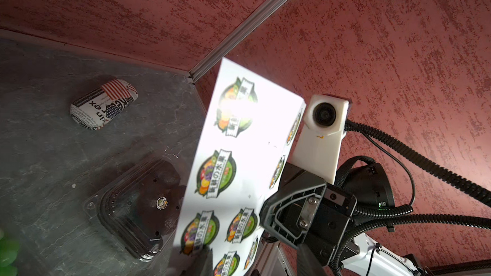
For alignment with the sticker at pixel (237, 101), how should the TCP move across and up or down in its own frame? 0.8 cm to the left, then 6.7 cm up.
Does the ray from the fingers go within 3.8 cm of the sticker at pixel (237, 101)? No.
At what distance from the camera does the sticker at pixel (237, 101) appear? 8.7 cm.
